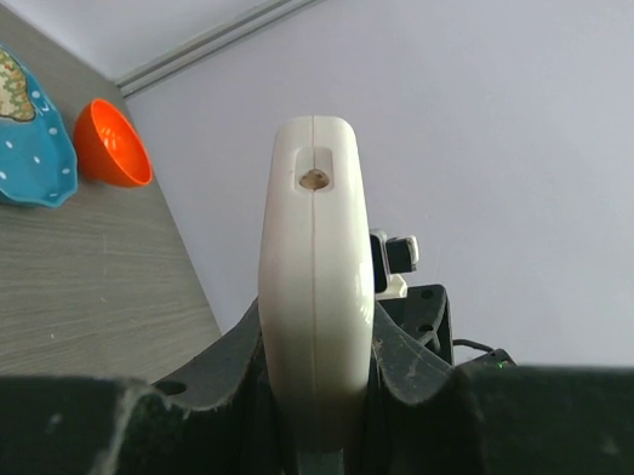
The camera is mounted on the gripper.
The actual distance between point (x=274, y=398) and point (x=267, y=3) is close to 33.8 inches.
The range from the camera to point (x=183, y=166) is 32.8 inches.
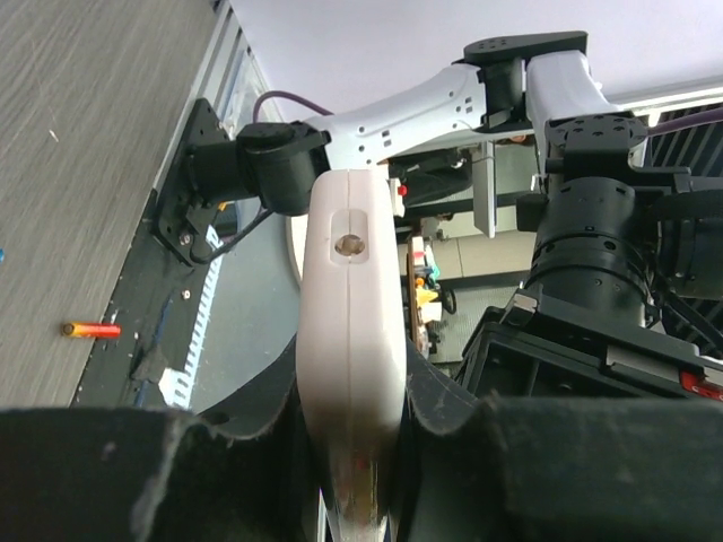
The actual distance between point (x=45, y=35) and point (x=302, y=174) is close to 8.4 inches.
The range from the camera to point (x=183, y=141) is 18.2 inches.
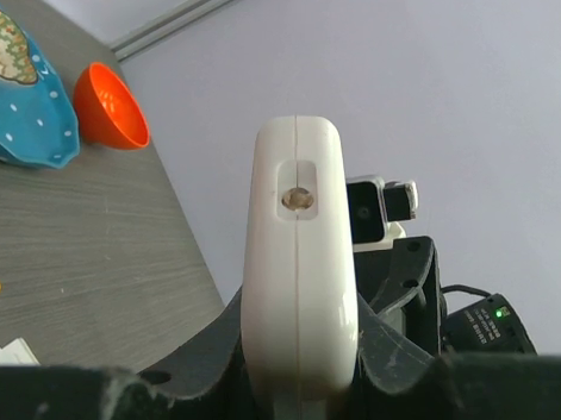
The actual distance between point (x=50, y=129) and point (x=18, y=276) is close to 7.5 inches.
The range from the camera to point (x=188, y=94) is 33.6 inches.
